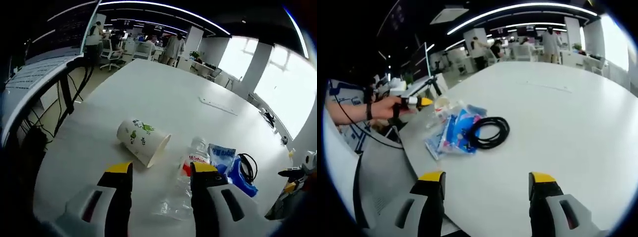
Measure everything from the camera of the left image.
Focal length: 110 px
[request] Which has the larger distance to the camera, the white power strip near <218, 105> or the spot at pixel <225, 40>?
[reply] spot at pixel <225, 40>
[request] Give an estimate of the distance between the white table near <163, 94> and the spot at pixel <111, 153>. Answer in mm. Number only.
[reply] 308
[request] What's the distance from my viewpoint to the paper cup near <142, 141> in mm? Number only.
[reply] 153
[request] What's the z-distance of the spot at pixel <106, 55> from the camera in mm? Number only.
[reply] 2038
